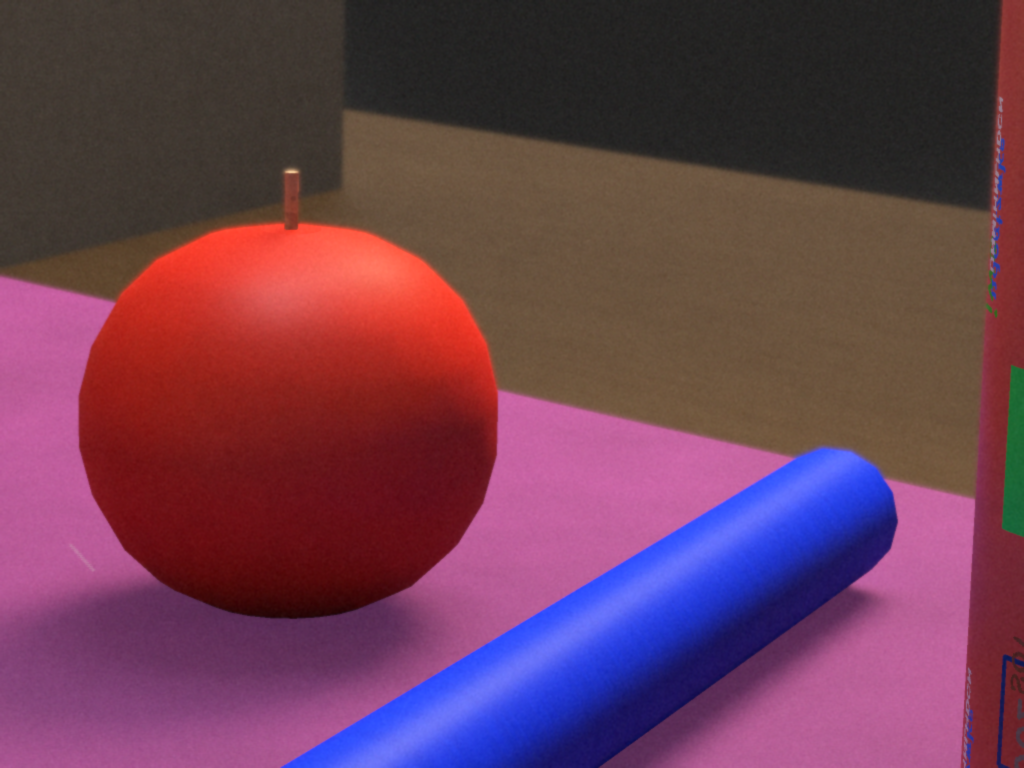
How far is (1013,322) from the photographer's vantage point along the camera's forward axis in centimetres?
47.6

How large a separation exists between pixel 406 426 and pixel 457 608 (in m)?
0.051

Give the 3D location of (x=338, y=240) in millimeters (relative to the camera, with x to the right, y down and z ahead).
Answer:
(-30, -25, 581)

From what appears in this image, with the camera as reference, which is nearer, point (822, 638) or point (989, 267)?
point (989, 267)

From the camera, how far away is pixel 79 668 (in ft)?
1.843

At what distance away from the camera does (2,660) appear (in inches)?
22.25

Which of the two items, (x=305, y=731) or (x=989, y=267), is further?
(x=305, y=731)

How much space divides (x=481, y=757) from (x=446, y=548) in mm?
125

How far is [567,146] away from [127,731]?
600.2cm

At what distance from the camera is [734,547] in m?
0.556

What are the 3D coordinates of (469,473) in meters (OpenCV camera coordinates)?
(-0.007, 0.016, 0.577)

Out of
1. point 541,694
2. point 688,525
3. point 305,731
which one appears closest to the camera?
point 541,694

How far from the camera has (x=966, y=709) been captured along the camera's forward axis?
50.0cm

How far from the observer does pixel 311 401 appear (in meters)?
0.556

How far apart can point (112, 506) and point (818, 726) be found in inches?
5.08

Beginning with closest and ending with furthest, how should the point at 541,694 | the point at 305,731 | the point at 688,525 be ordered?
the point at 541,694
the point at 305,731
the point at 688,525

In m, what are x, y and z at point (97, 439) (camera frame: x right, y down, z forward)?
(-0.072, 0.010, 0.575)

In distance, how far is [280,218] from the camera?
5648 mm

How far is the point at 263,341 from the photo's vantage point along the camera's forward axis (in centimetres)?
55.8

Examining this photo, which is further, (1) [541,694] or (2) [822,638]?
(2) [822,638]

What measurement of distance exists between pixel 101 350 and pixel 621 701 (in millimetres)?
128

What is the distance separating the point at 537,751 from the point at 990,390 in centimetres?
8.4

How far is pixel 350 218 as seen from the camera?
5664 millimetres
